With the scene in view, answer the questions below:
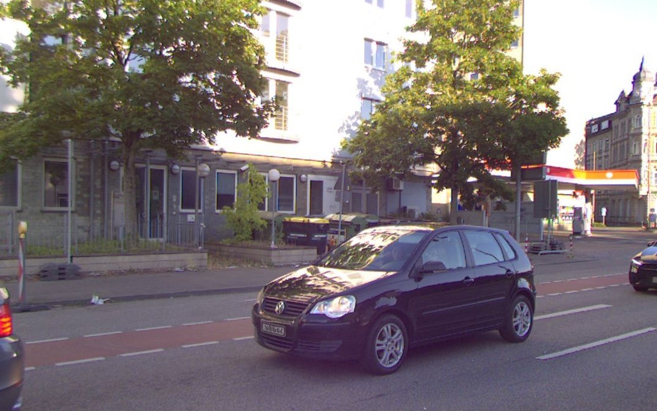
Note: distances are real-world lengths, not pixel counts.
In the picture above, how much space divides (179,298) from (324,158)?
15.9 metres

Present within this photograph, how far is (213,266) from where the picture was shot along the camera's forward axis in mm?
16313

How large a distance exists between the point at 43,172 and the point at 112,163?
452 cm

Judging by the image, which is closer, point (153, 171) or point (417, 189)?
point (153, 171)

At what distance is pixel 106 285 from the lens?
12.6 meters

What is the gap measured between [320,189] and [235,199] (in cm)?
807

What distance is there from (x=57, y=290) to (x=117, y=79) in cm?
484

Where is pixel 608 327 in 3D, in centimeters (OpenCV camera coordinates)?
(389, 163, 835)

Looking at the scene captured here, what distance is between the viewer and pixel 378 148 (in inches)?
938

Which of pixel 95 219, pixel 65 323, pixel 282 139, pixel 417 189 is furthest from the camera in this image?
pixel 417 189

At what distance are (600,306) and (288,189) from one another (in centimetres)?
1774

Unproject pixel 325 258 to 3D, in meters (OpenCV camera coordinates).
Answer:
(-0.03, 0.61, 7.17)

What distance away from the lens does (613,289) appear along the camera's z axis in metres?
13.1

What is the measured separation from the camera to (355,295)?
5773mm

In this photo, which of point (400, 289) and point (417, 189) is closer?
point (400, 289)

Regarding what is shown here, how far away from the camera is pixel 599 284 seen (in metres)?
14.0

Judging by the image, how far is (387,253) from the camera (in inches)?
303

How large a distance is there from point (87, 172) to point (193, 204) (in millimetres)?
7198

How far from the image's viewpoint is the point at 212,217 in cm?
2303

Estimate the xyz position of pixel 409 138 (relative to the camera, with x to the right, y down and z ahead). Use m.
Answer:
(2.92, -2.34, 21.99)

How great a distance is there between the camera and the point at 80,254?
14031 mm

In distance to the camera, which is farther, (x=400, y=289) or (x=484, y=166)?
(x=484, y=166)

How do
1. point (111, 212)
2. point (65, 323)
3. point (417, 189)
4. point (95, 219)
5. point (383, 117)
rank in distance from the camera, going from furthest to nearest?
point (417, 189)
point (383, 117)
point (95, 219)
point (111, 212)
point (65, 323)
